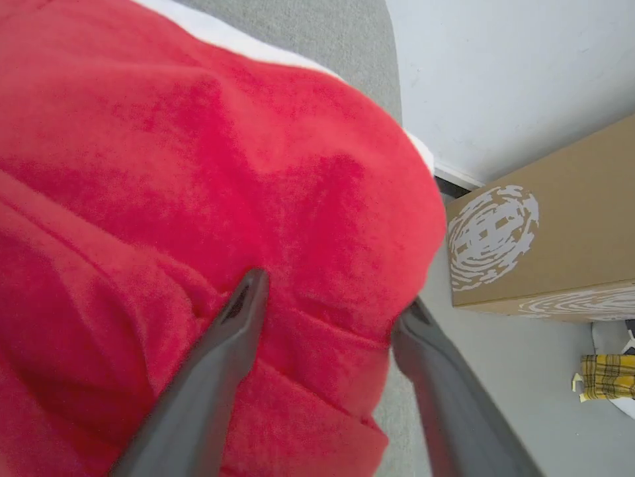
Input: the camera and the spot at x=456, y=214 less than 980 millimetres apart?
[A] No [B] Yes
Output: [B] Yes
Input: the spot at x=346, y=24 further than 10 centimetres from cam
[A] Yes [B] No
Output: [A] Yes
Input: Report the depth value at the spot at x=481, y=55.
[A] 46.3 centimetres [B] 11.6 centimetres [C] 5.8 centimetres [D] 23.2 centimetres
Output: [A] 46.3 centimetres
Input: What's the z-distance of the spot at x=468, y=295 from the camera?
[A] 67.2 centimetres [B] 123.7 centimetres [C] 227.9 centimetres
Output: [A] 67.2 centimetres
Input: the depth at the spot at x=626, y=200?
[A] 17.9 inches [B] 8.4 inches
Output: [A] 17.9 inches
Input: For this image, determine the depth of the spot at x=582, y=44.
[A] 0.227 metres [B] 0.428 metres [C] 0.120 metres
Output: [B] 0.428 metres
